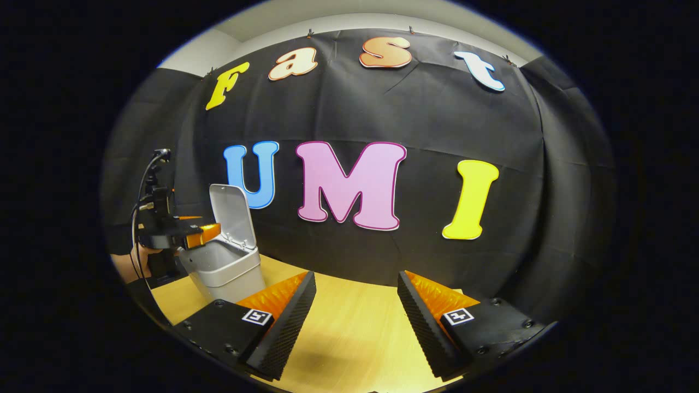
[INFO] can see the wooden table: yes
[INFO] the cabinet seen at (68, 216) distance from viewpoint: no cabinet in view
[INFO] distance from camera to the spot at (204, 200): 72 centimetres
